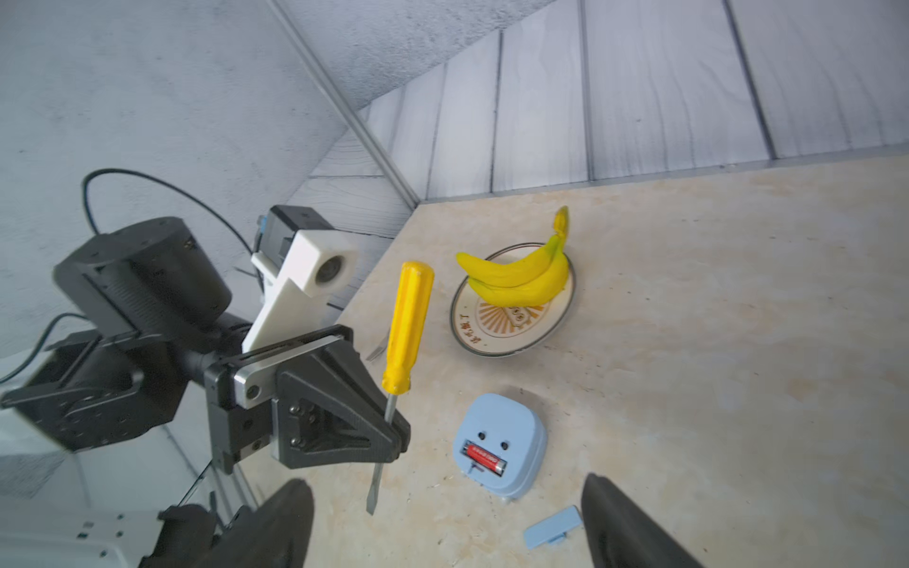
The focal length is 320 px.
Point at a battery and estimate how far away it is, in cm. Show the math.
Position in the image: (484, 459)
Edges: (464, 448), (504, 469)
Apparent size = √((504 - 464)² + (469 - 448)²) = 45 px
Actual size ≈ 4.9 cm
Depth = focal length × actual size / apparent size = 320 × 4.9 / 45 = 34.8 cm
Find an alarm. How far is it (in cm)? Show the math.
Position in the image: (512, 432)
Edges: (460, 426), (540, 465)
Apparent size = √((540 - 460)² + (465 - 426)²) = 89 px
Actual size ≈ 9.4 cm
Depth = focal length × actual size / apparent size = 320 × 9.4 / 89 = 33.8 cm
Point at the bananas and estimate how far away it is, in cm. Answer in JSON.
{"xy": [521, 280], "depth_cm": 43.1}
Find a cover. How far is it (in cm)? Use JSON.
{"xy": [553, 534], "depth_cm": 29.9}
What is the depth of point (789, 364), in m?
0.280
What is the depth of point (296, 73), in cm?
67.6
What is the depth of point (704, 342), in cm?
32.3
